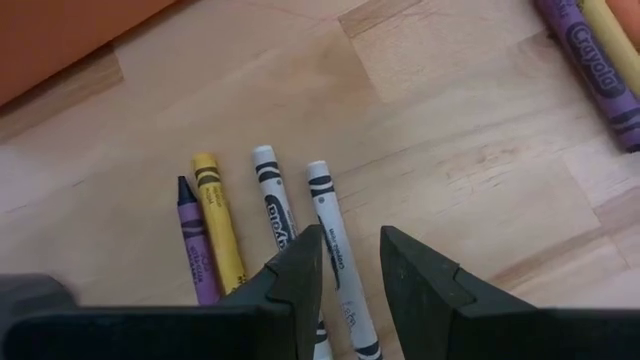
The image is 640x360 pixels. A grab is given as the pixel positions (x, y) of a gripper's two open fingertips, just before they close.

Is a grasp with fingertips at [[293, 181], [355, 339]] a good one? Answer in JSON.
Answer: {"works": false, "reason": "slips"}

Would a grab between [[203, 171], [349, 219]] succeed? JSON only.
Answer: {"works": false, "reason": "slips"}

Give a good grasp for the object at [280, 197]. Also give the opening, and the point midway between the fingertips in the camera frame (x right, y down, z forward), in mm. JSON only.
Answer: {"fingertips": [[246, 202], [306, 183]], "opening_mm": 25, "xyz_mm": [-18, 4, 126]}

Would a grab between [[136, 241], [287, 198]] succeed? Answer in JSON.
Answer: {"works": false, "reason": "blocked"}

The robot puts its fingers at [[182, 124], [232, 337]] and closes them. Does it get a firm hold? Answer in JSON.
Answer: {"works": true}

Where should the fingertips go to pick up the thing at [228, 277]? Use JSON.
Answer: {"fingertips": [[183, 150], [231, 308]]}

